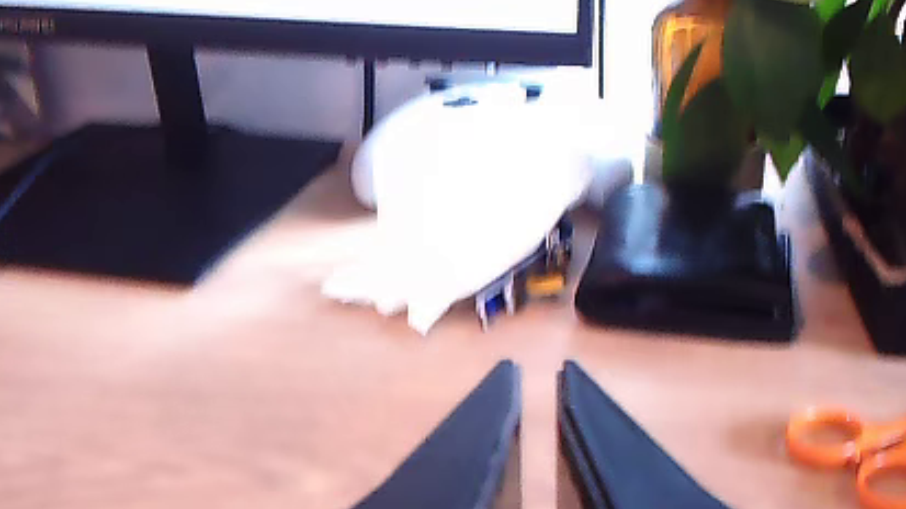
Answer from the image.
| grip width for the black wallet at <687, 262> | 8.8 centimeters |
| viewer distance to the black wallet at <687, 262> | 44.1 centimeters |
